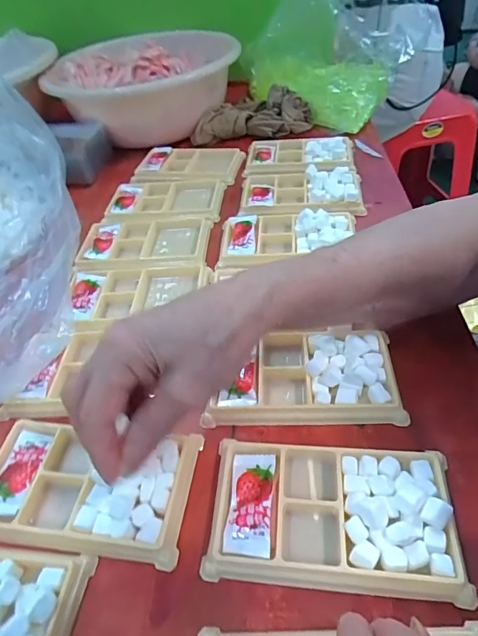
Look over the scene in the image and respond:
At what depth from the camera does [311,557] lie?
0.772 feet

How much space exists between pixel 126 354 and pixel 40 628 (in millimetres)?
143

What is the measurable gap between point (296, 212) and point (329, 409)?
24.4 cm

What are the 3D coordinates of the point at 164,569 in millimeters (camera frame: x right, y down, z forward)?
(-41, 139, 232)

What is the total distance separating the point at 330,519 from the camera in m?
0.244

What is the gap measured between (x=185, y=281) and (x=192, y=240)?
0.237 feet

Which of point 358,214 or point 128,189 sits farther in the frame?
point 128,189

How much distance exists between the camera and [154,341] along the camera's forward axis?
0.206 m

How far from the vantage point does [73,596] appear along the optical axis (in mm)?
223

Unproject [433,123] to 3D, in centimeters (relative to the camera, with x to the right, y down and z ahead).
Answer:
(50.5, -50.5, 109.4)

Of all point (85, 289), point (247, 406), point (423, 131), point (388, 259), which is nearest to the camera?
point (388, 259)

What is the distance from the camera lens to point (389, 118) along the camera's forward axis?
101.7 centimetres

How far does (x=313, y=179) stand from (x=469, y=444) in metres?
0.326

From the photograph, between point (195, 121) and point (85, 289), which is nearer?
point (85, 289)

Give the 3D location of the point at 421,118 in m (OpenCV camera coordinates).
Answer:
(0.467, -0.509, 1.074)

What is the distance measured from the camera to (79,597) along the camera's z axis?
22.5 centimetres

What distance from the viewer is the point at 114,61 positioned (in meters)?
0.634

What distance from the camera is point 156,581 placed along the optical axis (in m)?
0.230

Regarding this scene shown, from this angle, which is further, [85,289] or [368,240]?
[85,289]

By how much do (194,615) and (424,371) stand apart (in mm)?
217

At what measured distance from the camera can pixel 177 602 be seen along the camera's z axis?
0.223 metres

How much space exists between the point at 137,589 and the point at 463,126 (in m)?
1.308

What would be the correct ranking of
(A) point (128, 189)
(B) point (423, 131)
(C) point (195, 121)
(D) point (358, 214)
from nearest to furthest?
(D) point (358, 214)
(A) point (128, 189)
(C) point (195, 121)
(B) point (423, 131)
